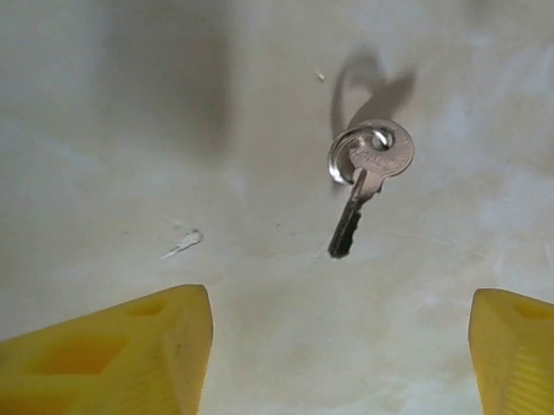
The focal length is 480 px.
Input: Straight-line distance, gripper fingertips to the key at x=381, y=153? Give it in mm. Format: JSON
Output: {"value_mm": 40}
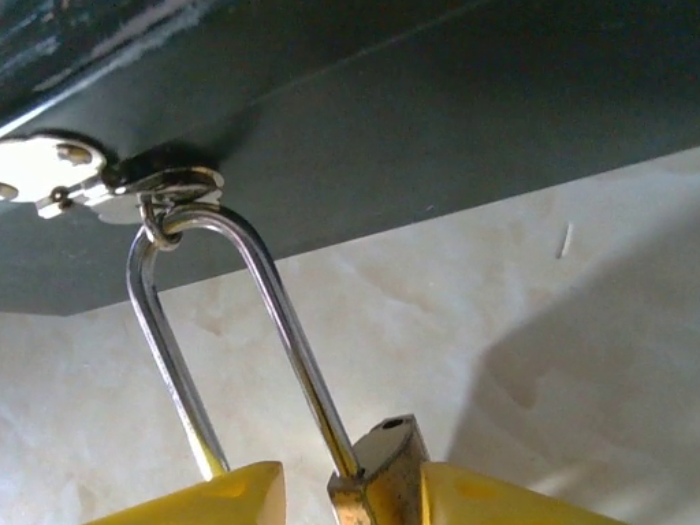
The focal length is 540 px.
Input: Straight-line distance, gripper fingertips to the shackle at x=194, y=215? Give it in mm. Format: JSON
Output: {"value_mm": 54}
